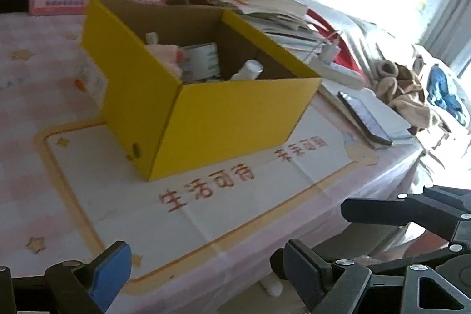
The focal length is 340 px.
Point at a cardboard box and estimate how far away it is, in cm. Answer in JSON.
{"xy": [173, 127], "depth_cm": 30.5}
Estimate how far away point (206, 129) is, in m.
0.340
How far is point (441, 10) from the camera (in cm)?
259.7
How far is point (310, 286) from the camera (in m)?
0.106
